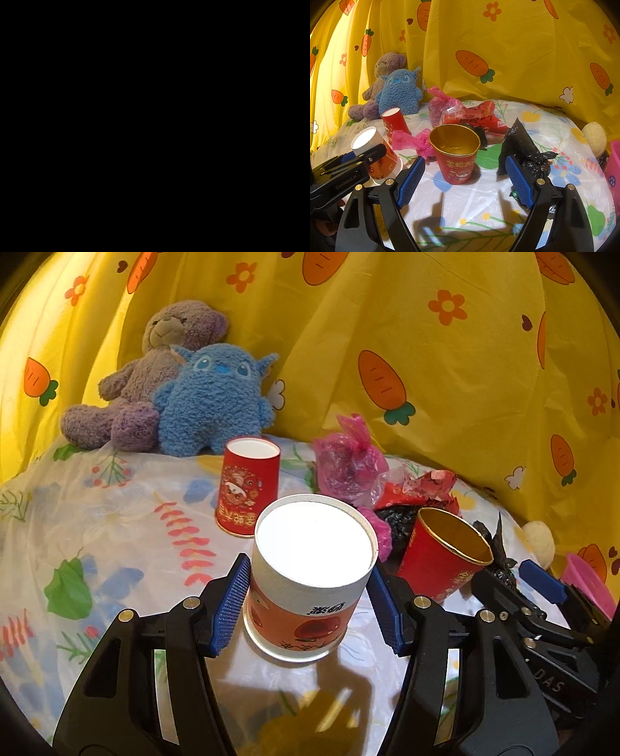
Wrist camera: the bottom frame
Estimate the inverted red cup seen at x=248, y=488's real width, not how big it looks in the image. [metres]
around 0.057 m
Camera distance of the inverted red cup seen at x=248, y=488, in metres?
around 0.207 m
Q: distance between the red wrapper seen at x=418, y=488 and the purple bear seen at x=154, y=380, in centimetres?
around 47.9 cm
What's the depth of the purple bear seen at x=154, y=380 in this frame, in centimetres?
around 34.1 cm
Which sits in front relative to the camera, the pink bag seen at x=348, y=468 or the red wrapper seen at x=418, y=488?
the red wrapper
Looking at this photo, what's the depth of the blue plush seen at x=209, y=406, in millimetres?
around 300 mm
